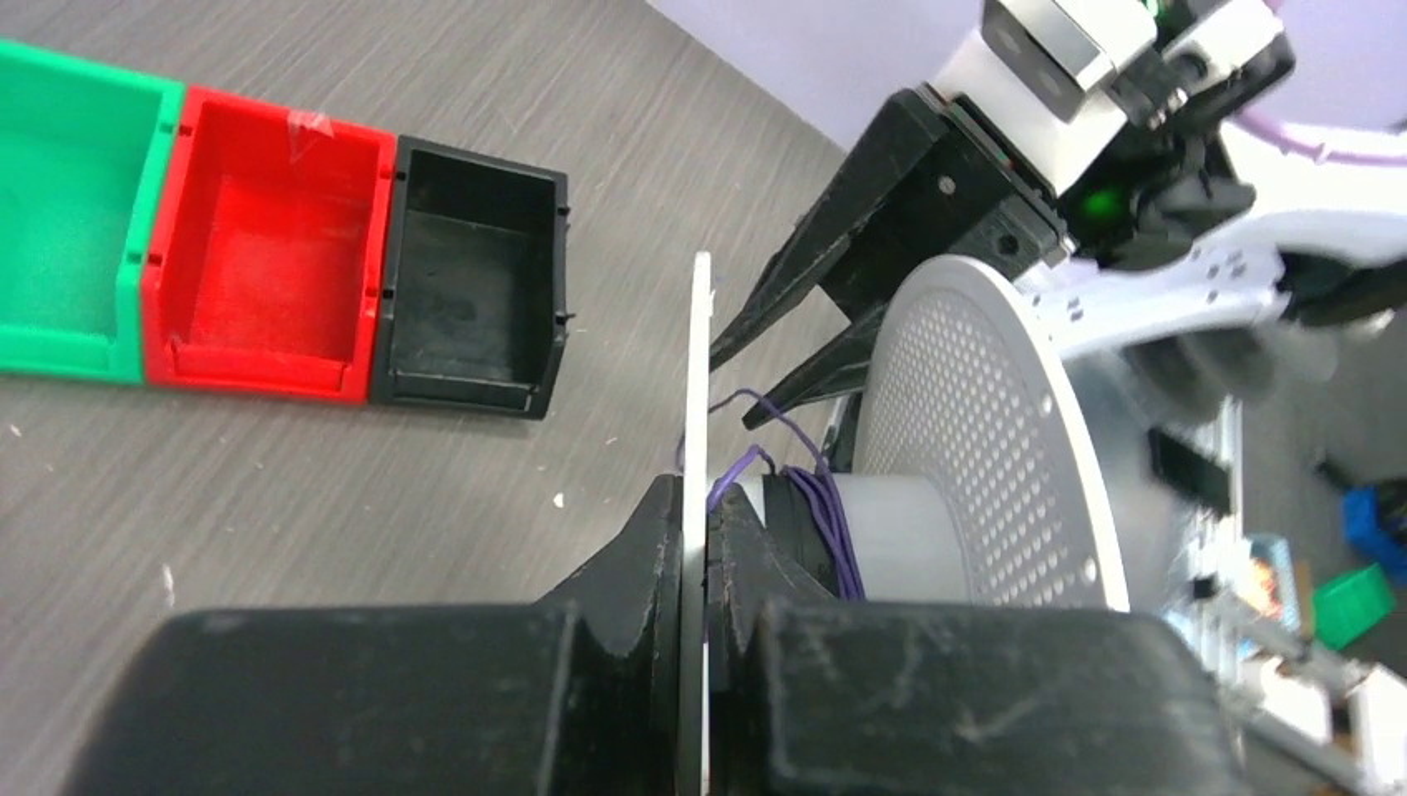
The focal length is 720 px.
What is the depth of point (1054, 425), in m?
0.127
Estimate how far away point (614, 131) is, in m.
0.675
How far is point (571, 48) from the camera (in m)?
0.684
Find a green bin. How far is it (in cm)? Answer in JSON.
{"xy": [90, 115], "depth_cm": 44.3}
